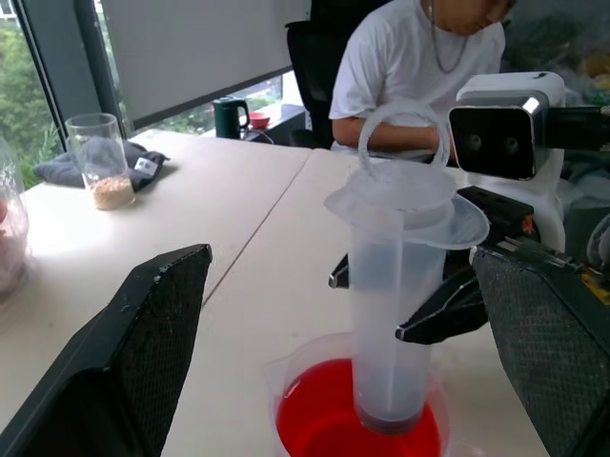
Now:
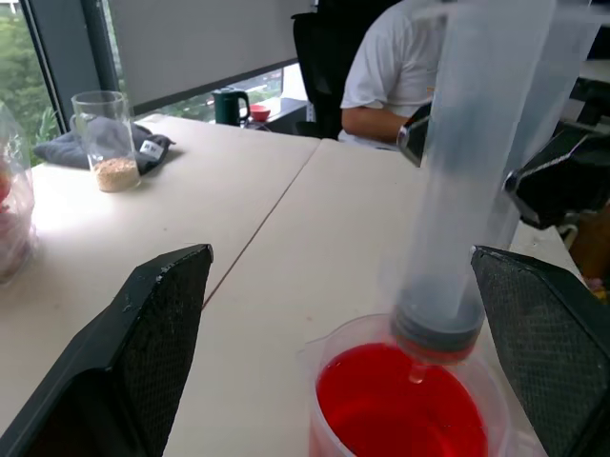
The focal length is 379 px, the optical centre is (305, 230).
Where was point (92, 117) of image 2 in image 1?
[87, 139]
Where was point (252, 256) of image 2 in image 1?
[239, 271]
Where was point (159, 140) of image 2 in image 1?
[153, 157]
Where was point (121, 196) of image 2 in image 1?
[116, 214]
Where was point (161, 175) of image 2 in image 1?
[155, 191]
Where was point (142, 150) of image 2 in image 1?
[136, 168]
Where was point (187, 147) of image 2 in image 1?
[181, 162]
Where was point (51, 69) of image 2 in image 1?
[52, 87]
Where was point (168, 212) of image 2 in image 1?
[160, 229]
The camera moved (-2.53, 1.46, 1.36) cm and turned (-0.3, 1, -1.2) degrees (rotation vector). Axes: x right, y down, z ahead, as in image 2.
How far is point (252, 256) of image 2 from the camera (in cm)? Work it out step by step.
Match in image 1: (239, 271)
Lens distortion: small
Corrected for the turn = (239, 271) rotated by (0.3, -1, 1.2) degrees = (231, 268)
Disparity in x = 231 − 252 = -21 px
Pixels from centre = 231 − 305 = -74 px
Depth = (focal length × move right − pixels from centre × move ahead) / disparity = (379 × (-2.53) − (-74) × 1.36) / (-21) = (-958.87 − (-100.64)) / (-21) = -858.23 / (-21) = 40.9 cm
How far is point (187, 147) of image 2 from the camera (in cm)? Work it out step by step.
Match in image 1: (181, 162)
Lens distortion: small
Corrected for the turn = (181, 162) rotated by (0.3, -1, 1.2) degrees = (175, 157)
Disparity in x = 175 − 187 = -12 px
Pixels from centre = 175 − 305 = -130 px
Depth = (focal length × move right − pixels from centre × move ahead) / disparity = (379 × (-2.53) − (-130) × 1.36) / (-12) = (-958.87 − (-176.8)) / (-12) = -782.07 / (-12) = 65.2 cm
